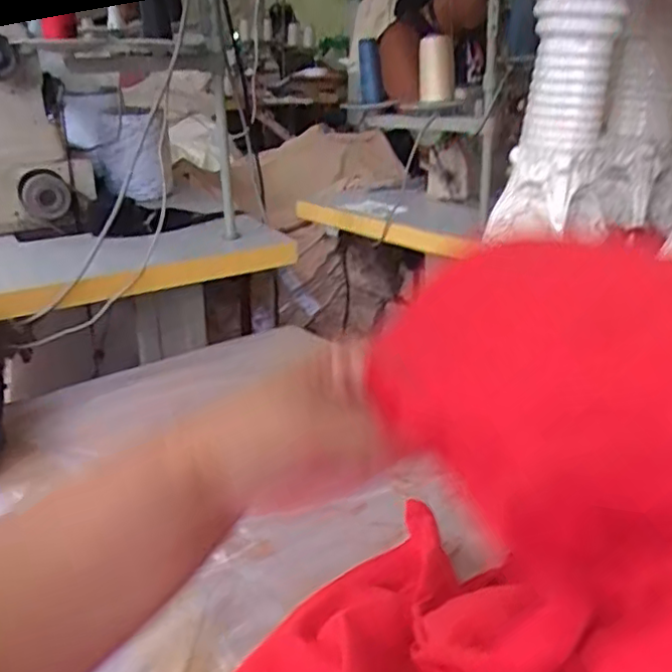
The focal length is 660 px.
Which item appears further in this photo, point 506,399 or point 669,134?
point 669,134

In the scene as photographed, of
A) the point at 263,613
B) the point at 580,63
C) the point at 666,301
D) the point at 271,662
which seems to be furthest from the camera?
the point at 580,63

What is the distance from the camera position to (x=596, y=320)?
0.26 meters

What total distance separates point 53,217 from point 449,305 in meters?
0.97

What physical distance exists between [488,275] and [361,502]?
0.42 metres

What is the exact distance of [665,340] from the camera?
0.27 meters

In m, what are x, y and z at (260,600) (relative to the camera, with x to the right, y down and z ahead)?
(-0.060, 0.210, 0.522)

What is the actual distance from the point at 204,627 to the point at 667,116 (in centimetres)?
75.5

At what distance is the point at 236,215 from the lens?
3.638 ft

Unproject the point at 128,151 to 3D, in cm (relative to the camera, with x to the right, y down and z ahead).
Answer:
(-37.2, -33.1, 117.9)

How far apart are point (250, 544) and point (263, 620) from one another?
0.08 m

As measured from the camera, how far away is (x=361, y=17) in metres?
2.59

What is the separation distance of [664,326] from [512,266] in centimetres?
7.4

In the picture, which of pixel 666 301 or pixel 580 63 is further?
pixel 580 63

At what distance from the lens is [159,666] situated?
1.472 feet

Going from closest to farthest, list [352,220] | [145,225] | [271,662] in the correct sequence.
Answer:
[271,662] → [145,225] → [352,220]

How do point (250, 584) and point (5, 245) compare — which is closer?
point (250, 584)

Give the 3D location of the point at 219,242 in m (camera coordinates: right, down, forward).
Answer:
(-0.190, -0.152, 1.075)

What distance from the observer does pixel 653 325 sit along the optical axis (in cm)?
26.6

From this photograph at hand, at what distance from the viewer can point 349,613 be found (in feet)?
1.52

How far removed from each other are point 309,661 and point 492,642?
6.15 inches

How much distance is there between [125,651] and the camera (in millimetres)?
463

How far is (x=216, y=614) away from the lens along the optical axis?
501 mm
